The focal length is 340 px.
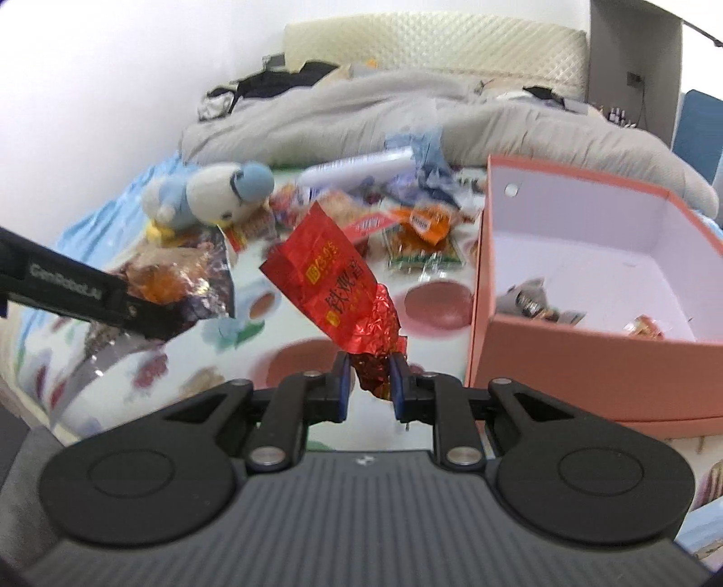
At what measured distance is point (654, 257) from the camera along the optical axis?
38.8cm

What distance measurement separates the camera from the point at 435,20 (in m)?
1.429

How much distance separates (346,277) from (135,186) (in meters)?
0.992

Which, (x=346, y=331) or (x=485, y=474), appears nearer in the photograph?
(x=485, y=474)

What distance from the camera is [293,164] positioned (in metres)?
0.765

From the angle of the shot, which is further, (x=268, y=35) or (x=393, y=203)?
(x=268, y=35)

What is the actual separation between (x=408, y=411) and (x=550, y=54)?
2.089 metres

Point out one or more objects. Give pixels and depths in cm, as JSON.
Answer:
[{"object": "box", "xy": [588, 352], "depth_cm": 15.9}, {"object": "red packet", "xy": [335, 280], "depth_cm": 14.2}]

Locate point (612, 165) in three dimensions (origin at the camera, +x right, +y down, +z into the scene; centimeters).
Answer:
(56.1, -26.4, 58.5)

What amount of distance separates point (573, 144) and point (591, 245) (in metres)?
0.344

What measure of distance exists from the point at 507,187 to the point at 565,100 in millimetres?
1348

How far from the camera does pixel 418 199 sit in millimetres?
530

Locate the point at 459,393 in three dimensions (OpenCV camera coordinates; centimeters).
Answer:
(2.6, 3.1, 8.7)

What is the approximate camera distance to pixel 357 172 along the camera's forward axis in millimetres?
566

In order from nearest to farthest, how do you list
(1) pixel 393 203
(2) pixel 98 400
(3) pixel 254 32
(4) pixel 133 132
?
1. (2) pixel 98 400
2. (1) pixel 393 203
3. (4) pixel 133 132
4. (3) pixel 254 32

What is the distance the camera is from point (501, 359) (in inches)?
7.25

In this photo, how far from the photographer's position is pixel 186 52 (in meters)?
1.408

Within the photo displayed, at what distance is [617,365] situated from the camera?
15.6cm
